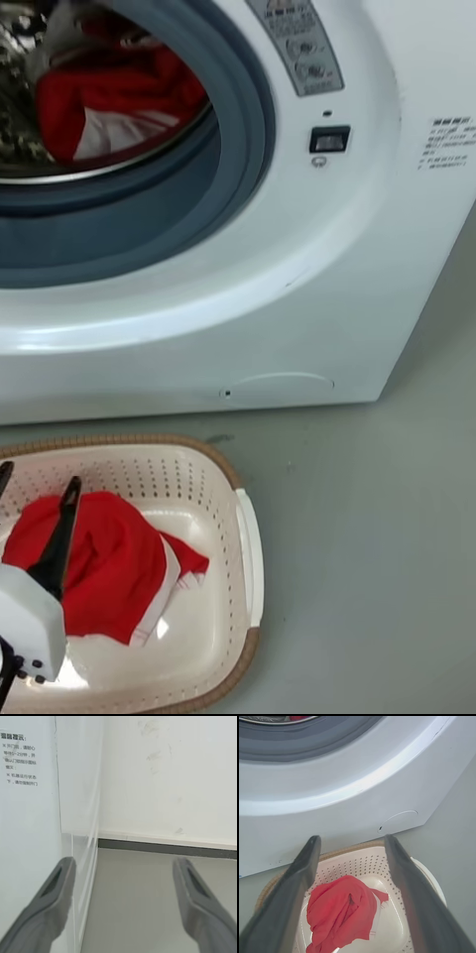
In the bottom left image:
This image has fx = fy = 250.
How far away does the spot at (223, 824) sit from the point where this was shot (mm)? That's 937 millimetres.
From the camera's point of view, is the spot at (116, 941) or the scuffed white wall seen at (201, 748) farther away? The more distant is the scuffed white wall seen at (201, 748).
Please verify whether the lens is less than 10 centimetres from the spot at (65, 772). no
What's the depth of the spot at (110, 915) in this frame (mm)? 723 millimetres, roughly.
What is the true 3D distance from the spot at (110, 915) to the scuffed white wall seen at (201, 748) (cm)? Roughly 60.8 centimetres.
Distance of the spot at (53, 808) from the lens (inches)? Roughly 10.4 inches from the viewpoint.
